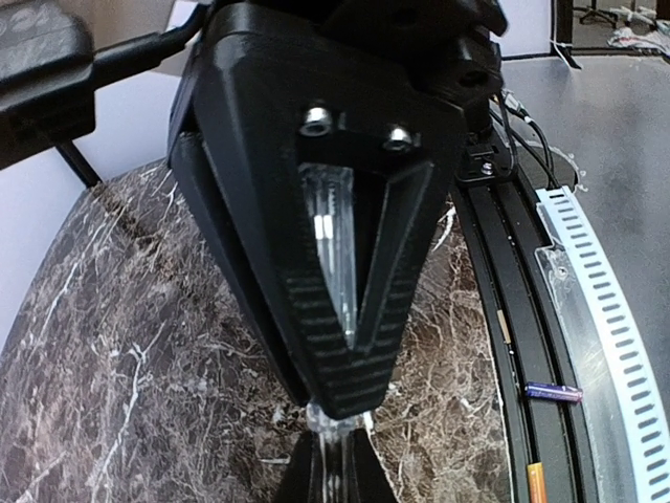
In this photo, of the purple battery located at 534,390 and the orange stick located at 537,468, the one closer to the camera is the orange stick.
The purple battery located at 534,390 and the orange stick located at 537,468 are 5.5 cm apart.
